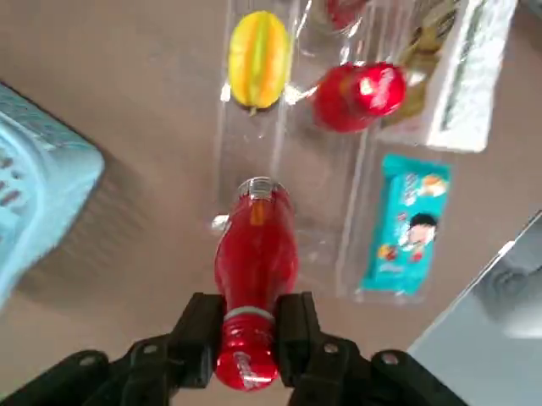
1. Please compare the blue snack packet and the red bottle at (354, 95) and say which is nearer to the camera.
the red bottle
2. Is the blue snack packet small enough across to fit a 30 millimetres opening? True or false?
false
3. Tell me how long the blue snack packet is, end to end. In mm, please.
117 millimetres
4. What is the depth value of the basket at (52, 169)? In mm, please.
276 millimetres
